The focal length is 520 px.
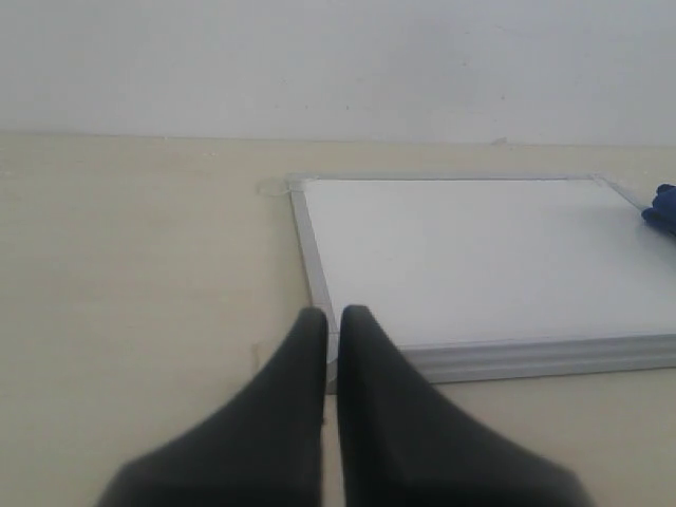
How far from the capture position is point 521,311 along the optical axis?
42.2 centimetres

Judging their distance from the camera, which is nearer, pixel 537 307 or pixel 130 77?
pixel 537 307

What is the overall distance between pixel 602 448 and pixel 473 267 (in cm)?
18.2

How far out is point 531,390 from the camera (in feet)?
1.17

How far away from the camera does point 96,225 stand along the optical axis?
47.9 centimetres

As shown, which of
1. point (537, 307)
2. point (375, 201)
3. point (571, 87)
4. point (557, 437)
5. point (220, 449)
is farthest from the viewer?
point (571, 87)

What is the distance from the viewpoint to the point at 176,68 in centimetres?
59.7

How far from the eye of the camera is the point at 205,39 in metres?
0.58

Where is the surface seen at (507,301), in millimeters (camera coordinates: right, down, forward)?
(142, 59, 431)

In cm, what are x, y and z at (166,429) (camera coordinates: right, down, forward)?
(-10.0, 11.7, 30.8)

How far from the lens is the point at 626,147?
2.462ft

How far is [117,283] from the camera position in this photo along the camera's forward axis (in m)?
0.41

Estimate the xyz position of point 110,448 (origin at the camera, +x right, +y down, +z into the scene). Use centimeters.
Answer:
(-12.7, 12.3, 29.5)

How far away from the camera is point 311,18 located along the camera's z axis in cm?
58.8

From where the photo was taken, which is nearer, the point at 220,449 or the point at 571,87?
the point at 220,449

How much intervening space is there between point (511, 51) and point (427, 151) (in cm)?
15.6

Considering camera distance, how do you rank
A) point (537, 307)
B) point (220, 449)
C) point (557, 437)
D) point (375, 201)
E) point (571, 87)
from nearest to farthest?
point (220, 449), point (557, 437), point (537, 307), point (375, 201), point (571, 87)

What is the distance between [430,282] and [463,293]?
0.03m

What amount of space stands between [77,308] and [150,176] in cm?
21.2

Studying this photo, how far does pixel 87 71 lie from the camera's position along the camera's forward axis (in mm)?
585

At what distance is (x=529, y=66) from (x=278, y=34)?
1.038 ft

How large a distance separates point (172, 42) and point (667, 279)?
0.55 m
